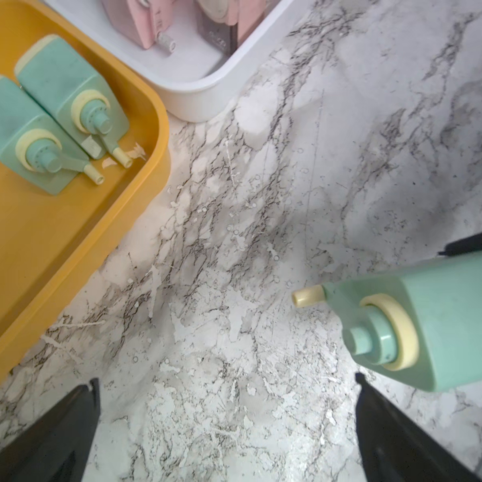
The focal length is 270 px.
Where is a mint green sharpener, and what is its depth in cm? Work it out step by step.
Pixel: (0, 114)
Edges: (7, 166), (54, 120)
Size in the image = sqrt((54 - 7)^2 + (166 - 120)^2) = 66 px
Physical size: about 5.2 cm
Depth = focal length * physical size / size in the image = 270 * 5.2 / 66 = 21.3 cm
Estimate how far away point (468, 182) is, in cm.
26.6
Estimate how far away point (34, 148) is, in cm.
21.7
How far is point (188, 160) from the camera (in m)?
0.28
